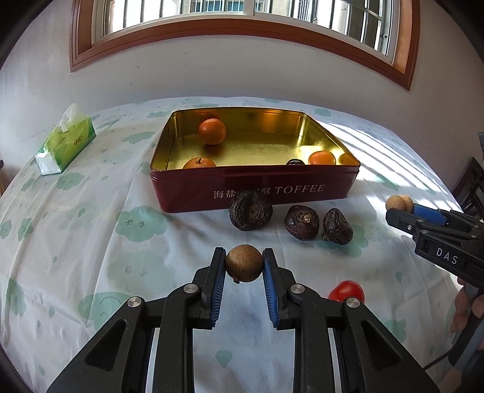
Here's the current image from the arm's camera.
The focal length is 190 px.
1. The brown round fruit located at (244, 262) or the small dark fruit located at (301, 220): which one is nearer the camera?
The brown round fruit.
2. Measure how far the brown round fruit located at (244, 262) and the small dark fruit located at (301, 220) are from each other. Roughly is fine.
8cm.
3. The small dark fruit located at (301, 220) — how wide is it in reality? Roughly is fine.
3cm.
